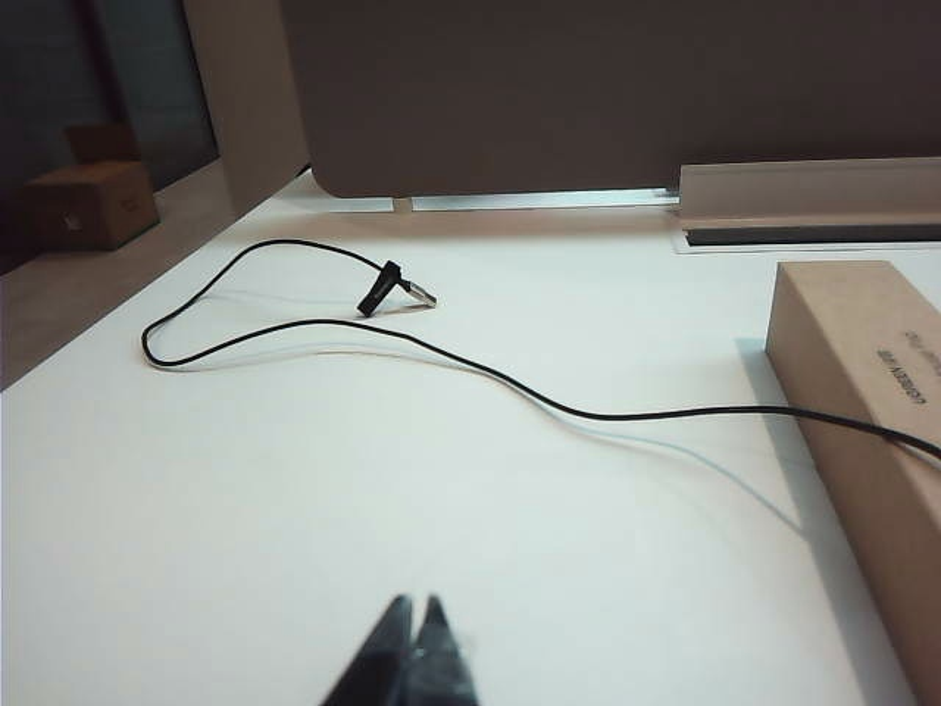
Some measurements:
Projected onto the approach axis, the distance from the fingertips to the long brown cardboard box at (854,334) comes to 9.4 inches.
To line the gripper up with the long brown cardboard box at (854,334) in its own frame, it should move 7.7 inches to the right and 3.0 inches down.
